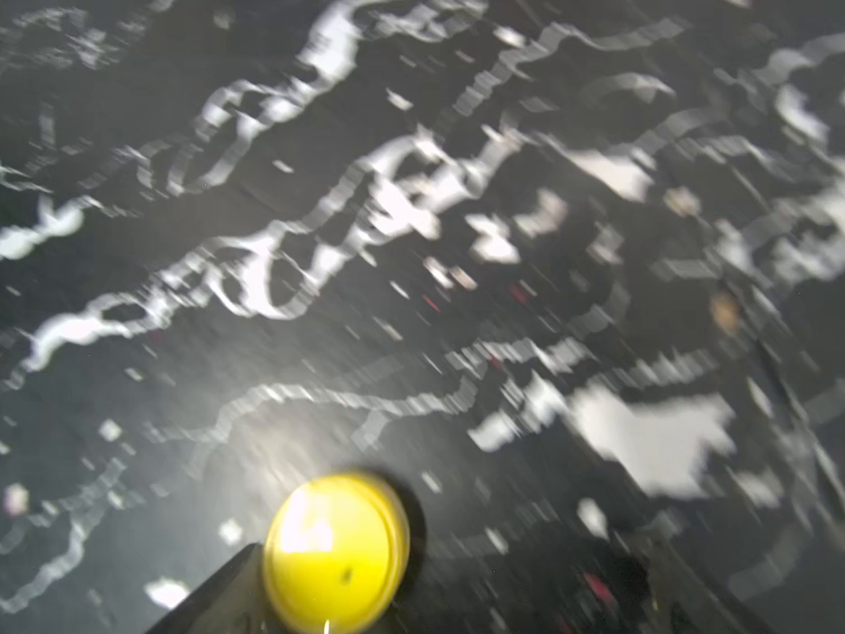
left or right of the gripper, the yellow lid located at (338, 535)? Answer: left
